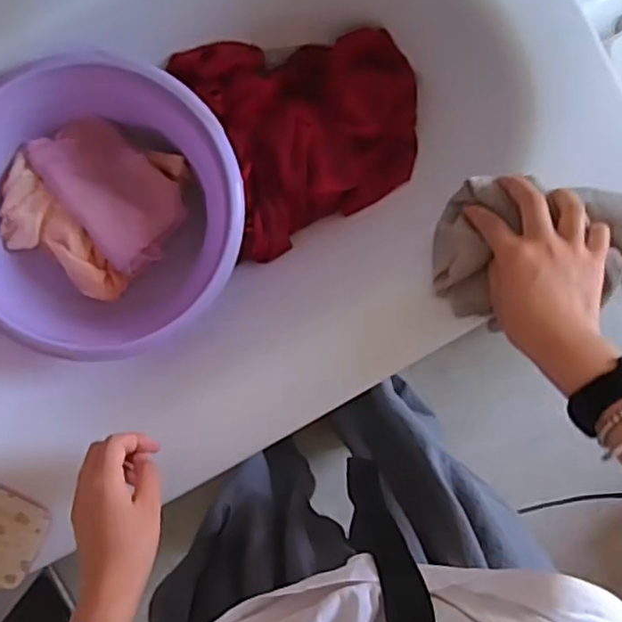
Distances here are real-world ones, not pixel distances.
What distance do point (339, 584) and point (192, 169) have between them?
0.398 m

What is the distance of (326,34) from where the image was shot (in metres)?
0.669

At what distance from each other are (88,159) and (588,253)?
0.427 m

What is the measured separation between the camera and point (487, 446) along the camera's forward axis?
4.484 ft

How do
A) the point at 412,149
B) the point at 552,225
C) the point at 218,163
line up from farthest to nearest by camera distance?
the point at 412,149, the point at 218,163, the point at 552,225

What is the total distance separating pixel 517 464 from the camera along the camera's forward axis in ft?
4.410

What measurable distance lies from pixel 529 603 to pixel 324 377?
22.7 cm

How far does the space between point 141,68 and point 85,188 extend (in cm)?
12.0

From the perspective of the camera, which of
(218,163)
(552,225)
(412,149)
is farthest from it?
(412,149)

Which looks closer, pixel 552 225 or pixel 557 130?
pixel 552 225

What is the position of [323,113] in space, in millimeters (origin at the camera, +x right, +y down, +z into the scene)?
(8, -186, 658)

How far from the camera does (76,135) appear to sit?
0.618 meters

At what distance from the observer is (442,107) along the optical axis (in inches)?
25.44

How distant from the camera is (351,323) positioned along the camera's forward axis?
579 millimetres

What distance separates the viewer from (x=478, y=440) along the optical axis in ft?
4.513

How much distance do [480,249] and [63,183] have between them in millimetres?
371

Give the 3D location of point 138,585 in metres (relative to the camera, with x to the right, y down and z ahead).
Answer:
(-0.120, 0.192, 0.441)

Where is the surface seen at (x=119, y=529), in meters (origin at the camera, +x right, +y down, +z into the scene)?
(-0.136, 0.155, 0.449)

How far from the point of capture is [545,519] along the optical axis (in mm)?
1447

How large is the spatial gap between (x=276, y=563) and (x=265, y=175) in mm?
350

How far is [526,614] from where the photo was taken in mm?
443
